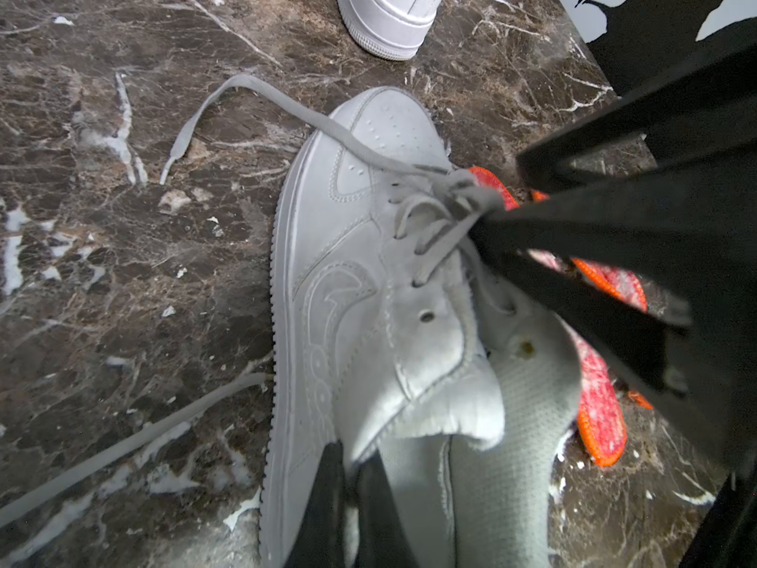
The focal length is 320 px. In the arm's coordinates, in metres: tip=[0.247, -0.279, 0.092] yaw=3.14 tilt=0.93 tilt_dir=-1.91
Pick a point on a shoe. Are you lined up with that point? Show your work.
Shoe: at (387, 26)
Going straight down, the gripper lands at: (315, 448)
Gap right in the picture ≈ 0.058 m
Gap up in the picture ≈ 0.281 m
Picture right, in the arm's axes = (cos(yaw), sin(yaw)) = (cos(3.14), sin(3.14)) = (-1.000, 0.002)
Picture up, in the arm's axes = (-sin(yaw), cos(yaw)) = (-0.002, -1.000)
Move = gap right × picture right + gap up × picture up = 0.058 × (-1.000, 0.002) + 0.281 × (-0.002, -1.000) = (-0.059, -0.281) m
Target = tip + move = (0.247, -0.279) + (-0.059, -0.281) = (0.188, -0.560) m
Length of the move = √((-0.059)² + (-0.281)²) = 0.287 m
Lined up (within 0.02 m)? 0.287 ≥ 0.02, so no
